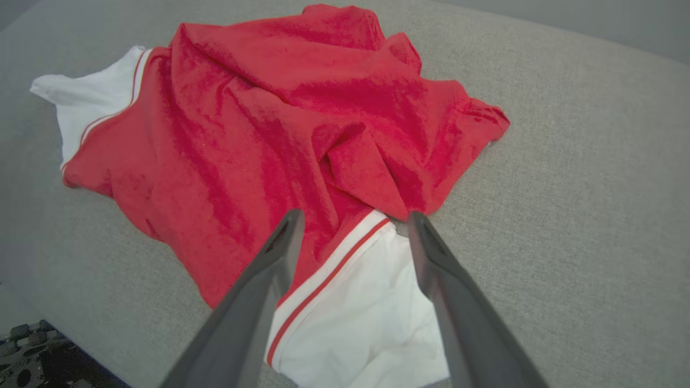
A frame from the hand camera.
Give me the depth of pixel 591,122.
approximately 23.3 cm
what depth is pixel 188,44 at
approximately 26.9 cm
What's the range from the camera to pixel 328,262?
approximately 17.7 cm
Identify whichever of pixel 332,102 and pixel 91,89 lies farther from the camera.
pixel 91,89
Let me know the depth of pixel 530,83.
approximately 25.4 cm
is pixel 637,285 further away than 7.2 cm from cam
Answer yes or no.
yes
Tell me the distance between pixel 188,44 and pixel 91,89.
approximately 12.8 cm
